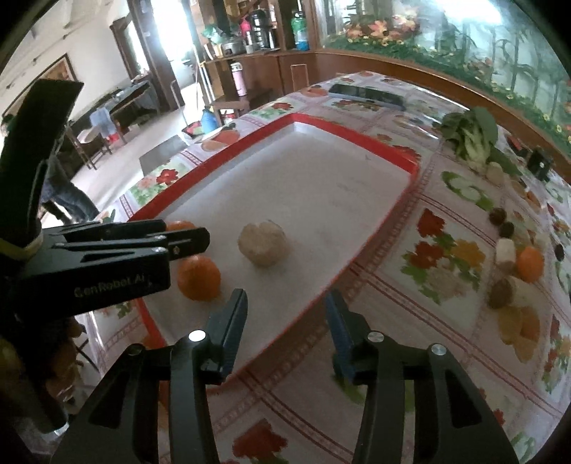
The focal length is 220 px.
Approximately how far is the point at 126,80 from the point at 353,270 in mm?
5070

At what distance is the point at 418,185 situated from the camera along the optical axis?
0.717ft

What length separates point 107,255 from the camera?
7.2 centimetres

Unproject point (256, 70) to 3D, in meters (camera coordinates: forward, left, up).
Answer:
(1.203, 0.195, 1.170)

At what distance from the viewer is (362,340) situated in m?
0.07

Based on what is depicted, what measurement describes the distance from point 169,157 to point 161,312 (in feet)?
3.05

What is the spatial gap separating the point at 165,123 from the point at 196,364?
3414 mm

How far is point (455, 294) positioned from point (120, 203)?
42.9cm

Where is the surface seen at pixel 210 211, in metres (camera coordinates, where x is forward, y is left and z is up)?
(0.232, 0.081, 0.030)

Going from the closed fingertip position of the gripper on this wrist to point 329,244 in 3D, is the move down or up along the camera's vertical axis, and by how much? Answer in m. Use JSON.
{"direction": "up", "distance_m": 0.031}

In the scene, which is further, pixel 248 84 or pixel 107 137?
pixel 107 137

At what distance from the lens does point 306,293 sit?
0.17 metres

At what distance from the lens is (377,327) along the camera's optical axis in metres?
0.14

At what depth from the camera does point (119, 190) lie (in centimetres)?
170.6

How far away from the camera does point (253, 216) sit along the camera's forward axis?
0.715 ft

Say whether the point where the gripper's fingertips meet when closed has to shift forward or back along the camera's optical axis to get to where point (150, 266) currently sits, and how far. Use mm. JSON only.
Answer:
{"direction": "back", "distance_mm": 49}

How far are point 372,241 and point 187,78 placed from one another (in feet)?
15.22

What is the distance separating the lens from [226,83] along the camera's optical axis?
157.2 centimetres

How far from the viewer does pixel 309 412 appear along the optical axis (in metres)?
0.12

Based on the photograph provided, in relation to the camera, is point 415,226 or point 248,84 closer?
point 415,226

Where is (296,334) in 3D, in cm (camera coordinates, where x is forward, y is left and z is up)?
(15.2, -0.9, -7.2)

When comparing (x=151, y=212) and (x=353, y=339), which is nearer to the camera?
(x=353, y=339)

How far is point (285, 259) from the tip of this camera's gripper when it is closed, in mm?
60

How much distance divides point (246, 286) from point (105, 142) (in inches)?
150.29

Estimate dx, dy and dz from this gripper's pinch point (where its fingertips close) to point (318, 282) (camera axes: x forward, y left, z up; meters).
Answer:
(0.042, -0.026, 0.002)

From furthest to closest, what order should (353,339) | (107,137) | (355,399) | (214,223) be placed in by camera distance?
1. (107,137)
2. (214,223)
3. (355,399)
4. (353,339)

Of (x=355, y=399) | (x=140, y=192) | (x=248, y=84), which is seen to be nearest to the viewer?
(x=355, y=399)
